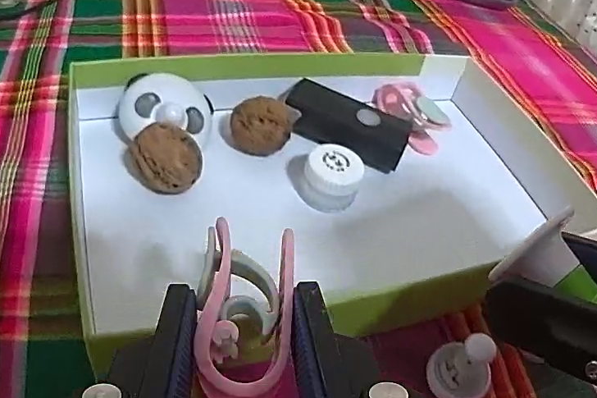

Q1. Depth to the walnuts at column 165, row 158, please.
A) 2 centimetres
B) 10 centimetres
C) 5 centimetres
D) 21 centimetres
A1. D) 21 centimetres

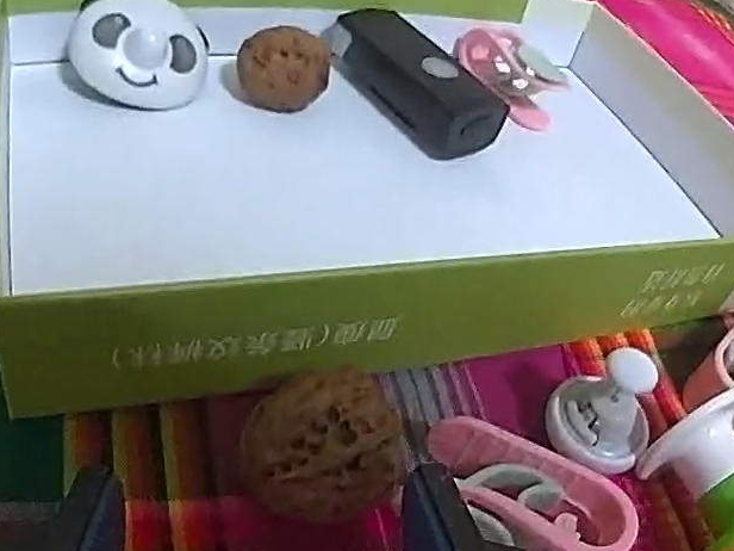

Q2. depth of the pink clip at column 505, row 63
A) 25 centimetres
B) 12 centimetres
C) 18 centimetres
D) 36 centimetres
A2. A) 25 centimetres

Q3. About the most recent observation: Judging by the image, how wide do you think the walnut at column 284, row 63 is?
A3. 3 centimetres

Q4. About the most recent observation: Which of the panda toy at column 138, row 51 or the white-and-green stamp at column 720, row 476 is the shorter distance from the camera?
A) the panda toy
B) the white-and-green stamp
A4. B) the white-and-green stamp

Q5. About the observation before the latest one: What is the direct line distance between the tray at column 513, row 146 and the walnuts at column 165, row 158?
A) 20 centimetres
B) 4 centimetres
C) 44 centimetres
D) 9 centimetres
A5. A) 20 centimetres

